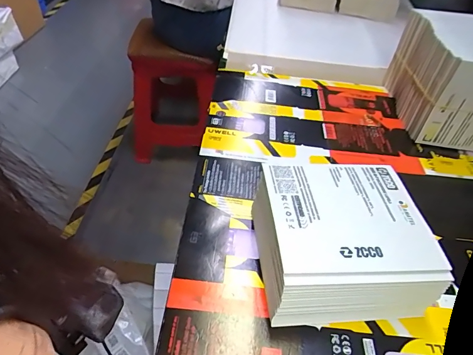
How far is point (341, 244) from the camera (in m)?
0.275
